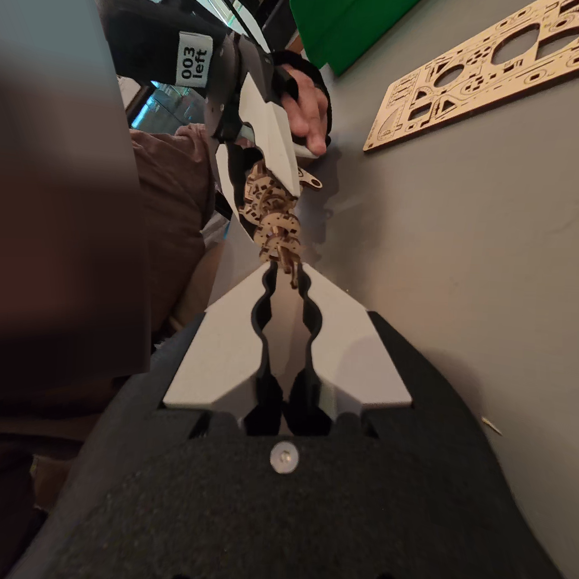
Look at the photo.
The estimated depth of the point at (504, 497) from the camera is 4.7 centimeters.
Going straight from the point at (268, 424) to the point at (405, 408) covers 13.2 centimeters.
Comparing how far the point at (512, 504) and the point at (268, 424) are from the camera, the farther is the point at (268, 424).
The distance between the camera and the point at (565, 360) comes out to 9.3 centimeters.
The point at (448, 435) is at a depth of 5.7 centimeters.
